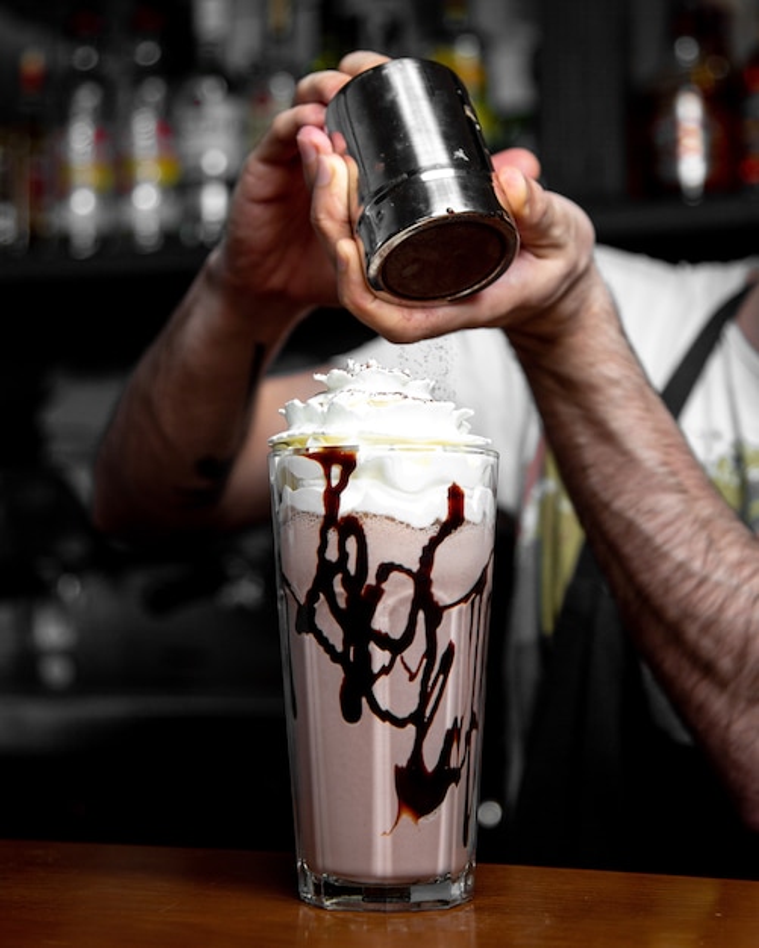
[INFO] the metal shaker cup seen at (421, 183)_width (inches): 2.2
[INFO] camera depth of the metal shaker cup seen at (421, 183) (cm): 77.1
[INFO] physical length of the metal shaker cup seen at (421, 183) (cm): 10.0
